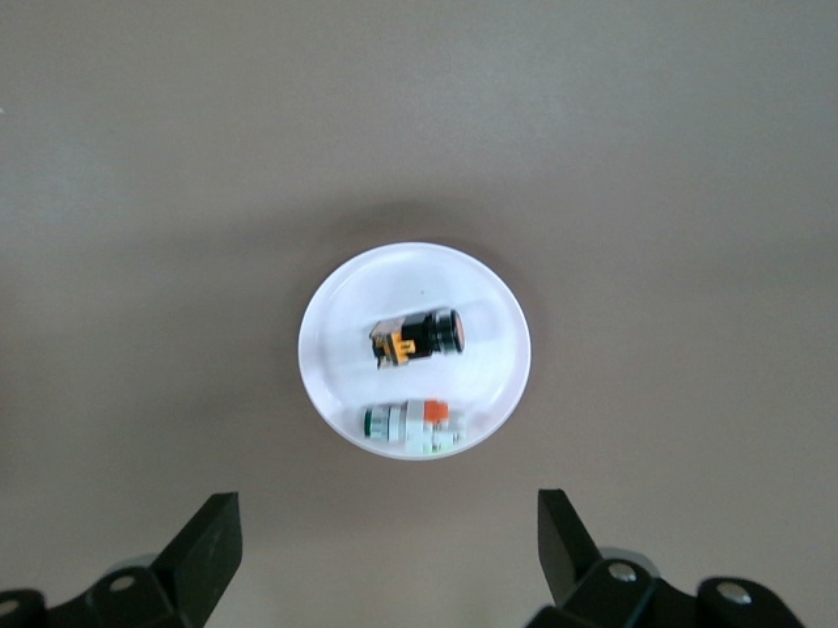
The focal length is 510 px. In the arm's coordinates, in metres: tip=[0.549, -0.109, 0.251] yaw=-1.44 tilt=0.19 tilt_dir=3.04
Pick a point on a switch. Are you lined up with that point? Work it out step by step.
Switch: pixel (415, 338)
Spot straight below the gripper: (418, 297)
Offset right in the picture ≈ -0.001 m
Offset up in the picture ≈ -0.022 m
Picture right, in the arm's axes = (cos(yaw), sin(yaw)) = (cos(-1.44), sin(-1.44)) = (0.130, -0.991)
Picture up, in the arm's axes = (-sin(yaw), cos(yaw)) = (0.991, 0.130)
Move = offset right × picture right + offset up × picture up = -0.001 × (0.130, -0.991) + (-0.022) × (0.991, 0.130) = (-0.022, -0.002) m
Target = tip + move = (0.549, -0.109) + (-0.022, -0.002) = (0.527, -0.111) m
Length of the move = √((-0.022)² + (-0.002)²) = 0.022 m
Lined up (within 0.02 m)? 0.022 ≥ 0.02, so no
